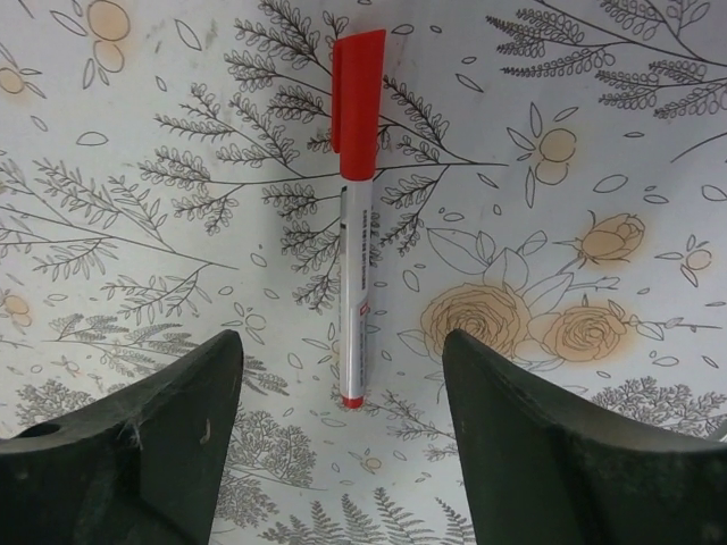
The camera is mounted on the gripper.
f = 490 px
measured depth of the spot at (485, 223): 165 millimetres.
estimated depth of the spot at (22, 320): 208 millimetres.
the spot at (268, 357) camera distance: 205 millimetres.
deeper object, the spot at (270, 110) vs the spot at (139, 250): The spot at (139, 250).
